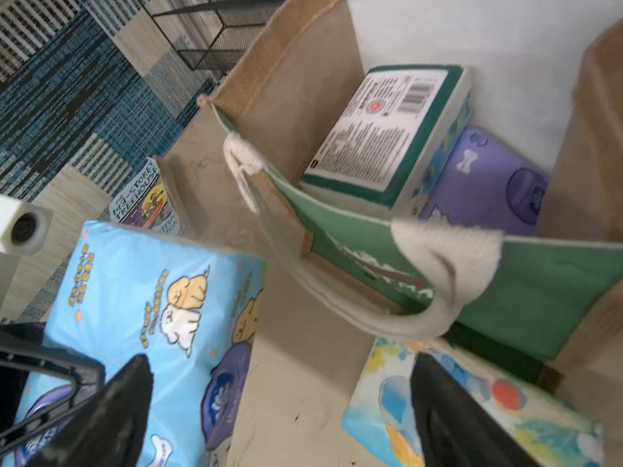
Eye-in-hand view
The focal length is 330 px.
Say the depth of the green-and-white pack near column 387, row 136.
1. 26.6 cm 2. 52.8 cm
Answer: 1.
Give me the range from the camera to the canvas bag near column 582, row 285.
1. 26.7 cm 2. 5.6 cm 3. 2.6 cm 4. 12.2 cm
Answer: 4.
To aim at the white elephant pack near column 531, row 413, must I shift up or down in what my camera sees?
1. up 2. down
Answer: 2.
Looking at the image, is the green-and-white pack near column 387, row 136 situated on the gripper's left or right?
1. left 2. right
Answer: 2.
lateral offset of the lilac pack near column 489, row 183 from the gripper fingers?
1. 17.3 cm to the right 2. 17.3 cm to the left
Answer: 1.
Seen from my wrist camera, is the canvas bag near column 582, row 285 above or below my line, and how far, in cm?
Answer: 0.4 cm up
